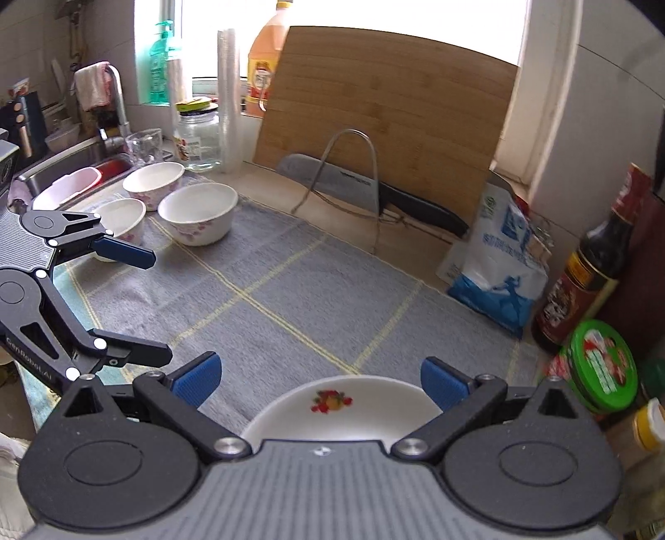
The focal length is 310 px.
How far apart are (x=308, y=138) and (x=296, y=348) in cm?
31.2

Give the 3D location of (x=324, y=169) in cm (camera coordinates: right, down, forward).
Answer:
(0.5, -16.4, 43.2)

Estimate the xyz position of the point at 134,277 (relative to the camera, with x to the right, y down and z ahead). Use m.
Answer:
(-0.227, -0.008, 0.335)

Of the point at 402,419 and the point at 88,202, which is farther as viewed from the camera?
the point at 88,202

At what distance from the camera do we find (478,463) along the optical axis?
44 millimetres

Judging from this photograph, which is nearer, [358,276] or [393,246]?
[358,276]

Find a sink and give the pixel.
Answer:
(70, 170)

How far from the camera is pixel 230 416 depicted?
22.8 centimetres

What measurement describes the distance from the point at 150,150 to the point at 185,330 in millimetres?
448

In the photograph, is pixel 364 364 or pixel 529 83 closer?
pixel 364 364

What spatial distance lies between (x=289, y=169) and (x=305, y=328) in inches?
10.84

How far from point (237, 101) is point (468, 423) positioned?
0.602 m

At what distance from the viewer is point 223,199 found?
42.5 centimetres

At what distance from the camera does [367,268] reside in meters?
0.375

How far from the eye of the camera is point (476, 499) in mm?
35

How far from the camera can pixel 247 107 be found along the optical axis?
553 mm

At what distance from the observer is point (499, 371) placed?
0.900 ft

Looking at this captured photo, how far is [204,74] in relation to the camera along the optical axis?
74.2 centimetres
